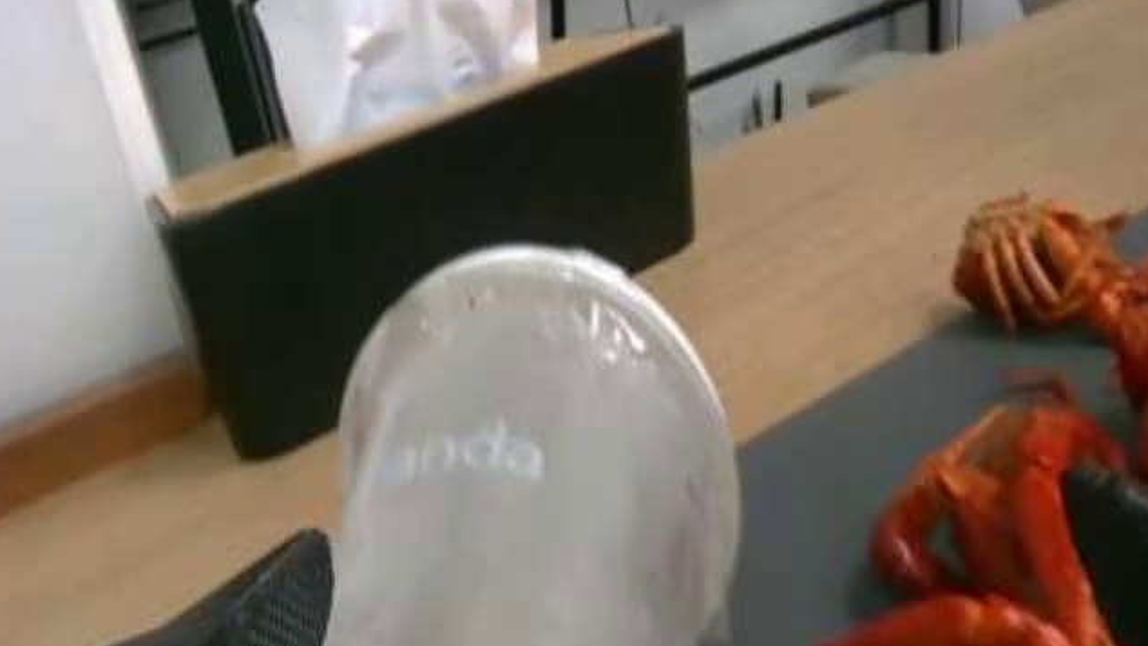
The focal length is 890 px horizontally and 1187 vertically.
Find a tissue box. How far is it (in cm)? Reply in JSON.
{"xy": [294, 248], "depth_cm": 33.1}
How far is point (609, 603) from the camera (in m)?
0.150
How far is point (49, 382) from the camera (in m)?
0.372
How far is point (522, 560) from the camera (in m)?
0.142
